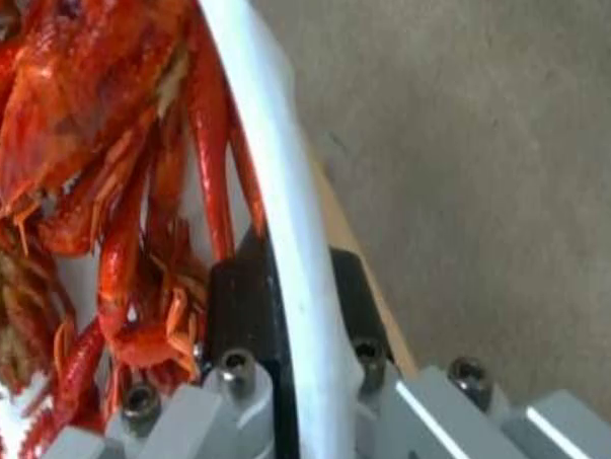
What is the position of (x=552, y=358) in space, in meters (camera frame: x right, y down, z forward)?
(0.435, 0.170, 0.956)

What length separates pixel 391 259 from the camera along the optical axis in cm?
106.6

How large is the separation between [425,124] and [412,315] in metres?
0.292

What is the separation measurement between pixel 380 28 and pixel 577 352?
56.8 centimetres

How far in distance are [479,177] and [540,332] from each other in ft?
0.763

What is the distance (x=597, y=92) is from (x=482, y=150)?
7.27 inches

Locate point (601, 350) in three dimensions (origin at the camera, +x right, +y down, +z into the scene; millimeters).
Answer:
(497, 152, 923)

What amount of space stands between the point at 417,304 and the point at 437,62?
1.187 feet

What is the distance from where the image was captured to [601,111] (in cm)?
88.5

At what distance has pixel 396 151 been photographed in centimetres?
103.7

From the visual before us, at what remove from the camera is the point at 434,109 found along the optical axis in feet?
3.273

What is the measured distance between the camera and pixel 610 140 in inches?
34.82

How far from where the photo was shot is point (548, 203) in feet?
3.054

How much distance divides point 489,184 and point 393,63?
25.4 cm

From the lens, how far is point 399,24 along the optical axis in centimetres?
101.0

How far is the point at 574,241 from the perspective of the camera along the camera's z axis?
92.1 centimetres

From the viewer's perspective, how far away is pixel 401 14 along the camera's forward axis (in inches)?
39.60

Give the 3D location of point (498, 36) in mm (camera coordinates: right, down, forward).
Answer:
(342, -261, 936)
